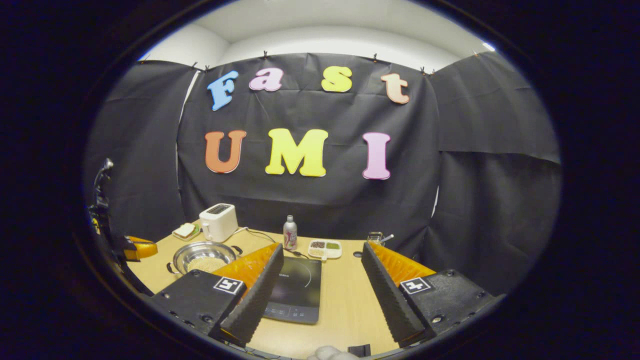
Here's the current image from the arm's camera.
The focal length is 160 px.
[request] Which is further off, the spot at (235, 198) or the spot at (423, 193)?
1: the spot at (423, 193)
2: the spot at (235, 198)
[reply] 2: the spot at (235, 198)
[request] Please tell me the depth of the spot at (401, 151) as seen from the camera.
1: 23 centimetres
2: 36 centimetres
3: 55 centimetres
4: 84 centimetres
[reply] 4: 84 centimetres
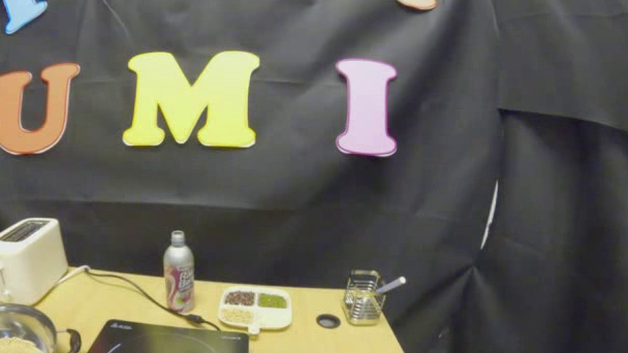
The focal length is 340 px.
[request] Please tell me the depth of the spot at (223, 35) as seen from the camera.
1: 83 centimetres
2: 38 centimetres
[reply] 1: 83 centimetres
